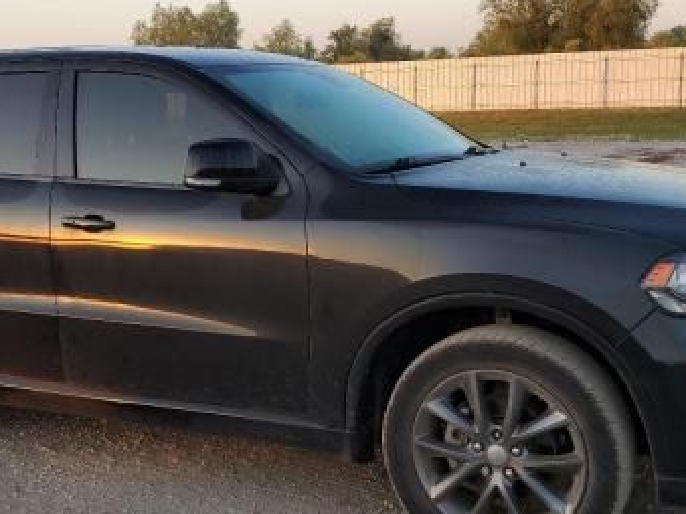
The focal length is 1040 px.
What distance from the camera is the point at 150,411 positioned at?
4.16 m

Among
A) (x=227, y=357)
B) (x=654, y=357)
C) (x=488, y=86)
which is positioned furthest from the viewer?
(x=488, y=86)

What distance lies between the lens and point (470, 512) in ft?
11.9

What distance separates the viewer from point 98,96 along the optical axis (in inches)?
172

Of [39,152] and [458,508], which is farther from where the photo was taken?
[39,152]

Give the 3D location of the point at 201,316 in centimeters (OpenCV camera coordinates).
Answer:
(-54, 23, 397)

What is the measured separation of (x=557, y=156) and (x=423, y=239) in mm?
1349

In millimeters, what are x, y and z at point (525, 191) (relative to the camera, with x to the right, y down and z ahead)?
(631, -228, 3676)

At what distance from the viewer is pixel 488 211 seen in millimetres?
3572

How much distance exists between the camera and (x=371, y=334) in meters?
3.70

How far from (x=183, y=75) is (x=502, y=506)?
81.7 inches

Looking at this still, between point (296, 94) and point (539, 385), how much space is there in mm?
1692

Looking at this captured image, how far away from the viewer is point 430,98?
150 ft

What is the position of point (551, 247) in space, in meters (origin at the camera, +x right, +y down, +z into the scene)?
(0.68, -0.03, 3.44)

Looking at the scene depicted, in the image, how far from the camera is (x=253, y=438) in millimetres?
4003

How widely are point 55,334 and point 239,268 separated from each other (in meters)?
0.95

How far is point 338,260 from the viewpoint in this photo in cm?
372

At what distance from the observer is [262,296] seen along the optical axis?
386 cm

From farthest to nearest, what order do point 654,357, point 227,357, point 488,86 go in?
point 488,86, point 227,357, point 654,357

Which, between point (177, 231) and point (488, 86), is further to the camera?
point (488, 86)

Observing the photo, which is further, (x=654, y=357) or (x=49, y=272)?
(x=49, y=272)

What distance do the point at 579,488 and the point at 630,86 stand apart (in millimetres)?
38395

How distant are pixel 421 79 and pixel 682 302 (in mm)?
43508
